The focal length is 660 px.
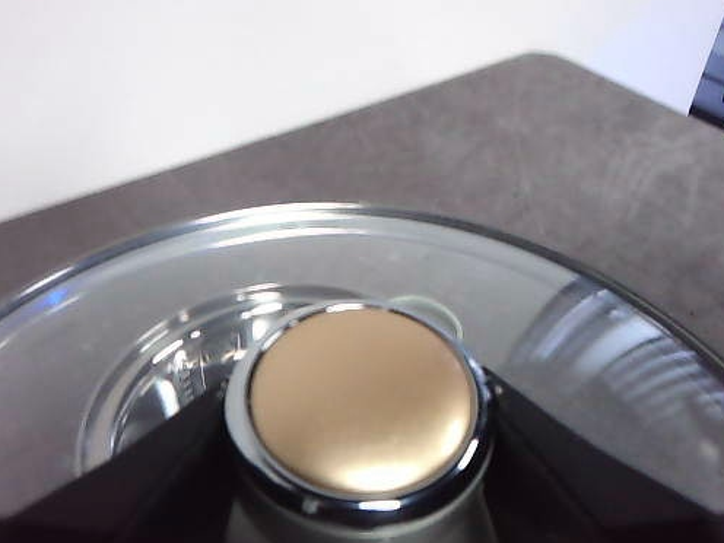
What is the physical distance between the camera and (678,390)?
0.528ft

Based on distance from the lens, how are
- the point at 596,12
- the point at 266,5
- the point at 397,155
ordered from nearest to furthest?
the point at 266,5 < the point at 397,155 < the point at 596,12

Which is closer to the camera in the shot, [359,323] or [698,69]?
[359,323]

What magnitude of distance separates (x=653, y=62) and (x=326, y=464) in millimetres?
1577

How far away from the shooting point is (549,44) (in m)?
1.18

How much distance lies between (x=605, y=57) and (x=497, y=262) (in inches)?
50.25

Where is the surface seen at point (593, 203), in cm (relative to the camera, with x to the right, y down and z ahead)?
(28.3, -8.3, 81.4)

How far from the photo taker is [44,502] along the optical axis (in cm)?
8.4

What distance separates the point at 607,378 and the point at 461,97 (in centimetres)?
90.9

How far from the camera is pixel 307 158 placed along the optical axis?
34.52 inches

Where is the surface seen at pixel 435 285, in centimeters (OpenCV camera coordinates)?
(2.1, 0.4, 19.0)

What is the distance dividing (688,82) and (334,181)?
1.19 metres

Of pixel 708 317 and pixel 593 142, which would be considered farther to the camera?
pixel 593 142

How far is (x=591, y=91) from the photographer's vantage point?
104.5cm

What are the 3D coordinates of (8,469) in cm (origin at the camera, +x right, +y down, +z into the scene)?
(-8.0, 4.5, 15.0)

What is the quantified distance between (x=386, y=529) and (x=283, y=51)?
2.755ft

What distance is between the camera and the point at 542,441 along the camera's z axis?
0.10m

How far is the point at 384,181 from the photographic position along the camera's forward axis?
839 millimetres

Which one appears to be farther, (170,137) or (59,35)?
(170,137)

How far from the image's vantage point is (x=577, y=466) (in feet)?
0.30

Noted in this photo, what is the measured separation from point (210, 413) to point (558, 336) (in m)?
0.10

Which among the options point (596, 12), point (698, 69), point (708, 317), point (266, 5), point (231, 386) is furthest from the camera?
point (698, 69)

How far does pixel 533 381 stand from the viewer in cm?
16.8
